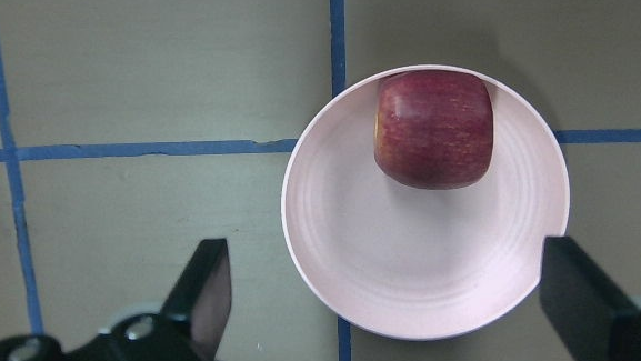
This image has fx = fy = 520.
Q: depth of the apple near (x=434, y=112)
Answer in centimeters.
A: 29.2 centimeters.
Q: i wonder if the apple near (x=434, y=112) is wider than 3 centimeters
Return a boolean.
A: True
